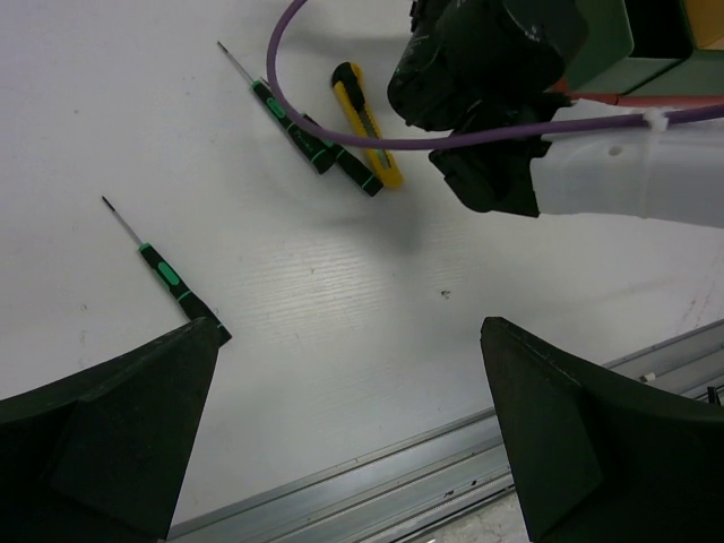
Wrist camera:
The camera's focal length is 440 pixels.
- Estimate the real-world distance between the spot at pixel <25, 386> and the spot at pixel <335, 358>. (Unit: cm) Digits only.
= 22.0
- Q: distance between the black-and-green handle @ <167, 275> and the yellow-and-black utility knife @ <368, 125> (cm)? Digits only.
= 22.5
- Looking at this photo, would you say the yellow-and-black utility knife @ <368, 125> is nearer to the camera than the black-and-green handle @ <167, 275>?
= No.
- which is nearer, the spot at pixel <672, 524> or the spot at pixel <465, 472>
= spot at pixel <672, 524>
